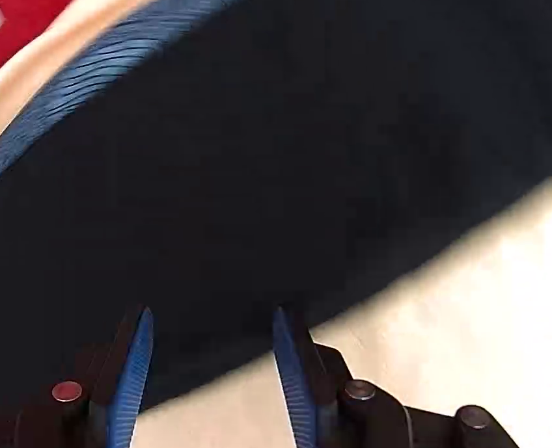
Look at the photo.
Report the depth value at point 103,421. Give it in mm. Along the camera's viewing axis, point 103,421 is 71 mm out.
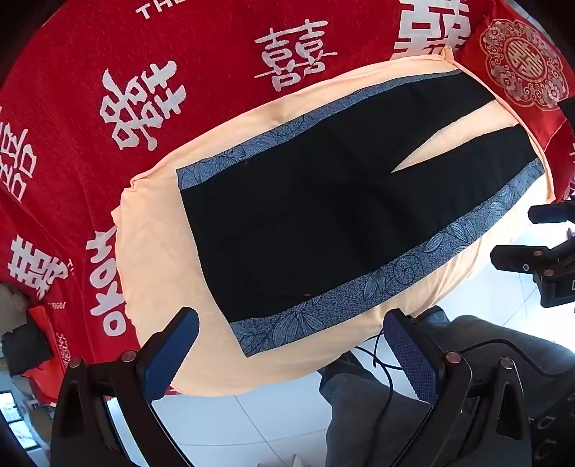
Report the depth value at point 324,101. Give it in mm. Along the camera's viewing axis, point 324,101 is 387 mm out.
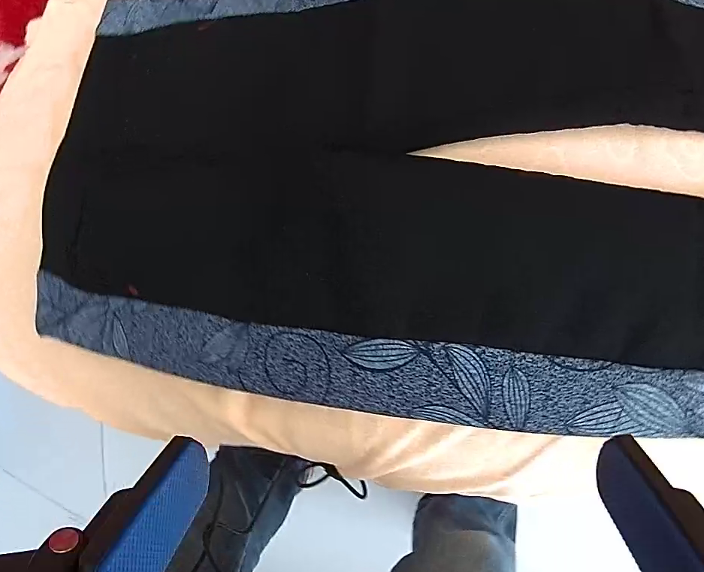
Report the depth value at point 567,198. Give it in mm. Along the camera's viewing axis, point 567,198 is 282 mm out.
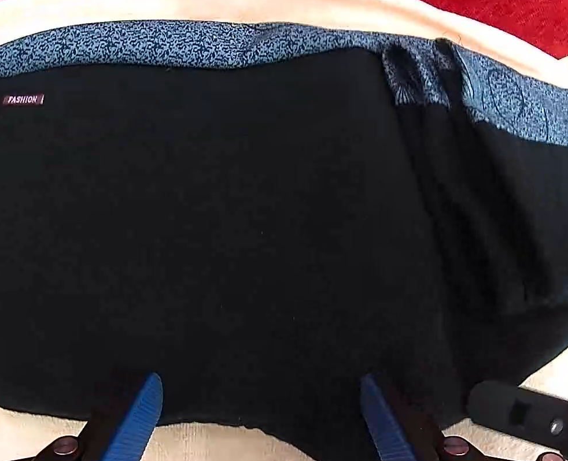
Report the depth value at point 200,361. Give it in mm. Along the camera's viewing axis, point 200,361 is 127 mm out.
